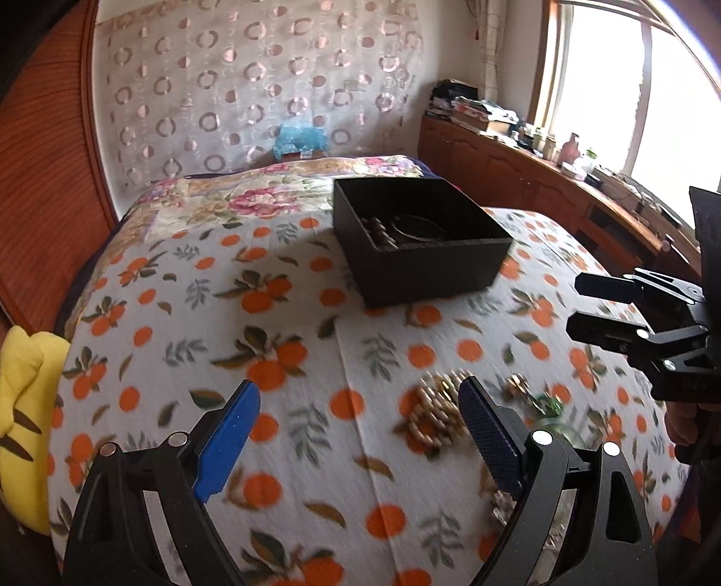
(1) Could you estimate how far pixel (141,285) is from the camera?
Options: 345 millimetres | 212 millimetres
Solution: 212 millimetres
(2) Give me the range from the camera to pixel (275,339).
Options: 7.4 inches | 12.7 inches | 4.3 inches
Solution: 7.4 inches
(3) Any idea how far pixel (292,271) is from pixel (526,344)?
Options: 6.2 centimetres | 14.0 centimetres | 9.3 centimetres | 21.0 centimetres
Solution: 21.0 centimetres
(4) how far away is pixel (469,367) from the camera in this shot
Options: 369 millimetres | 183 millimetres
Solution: 183 millimetres
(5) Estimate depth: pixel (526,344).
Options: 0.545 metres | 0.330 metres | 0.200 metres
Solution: 0.200 metres
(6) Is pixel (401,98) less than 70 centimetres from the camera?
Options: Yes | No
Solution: No
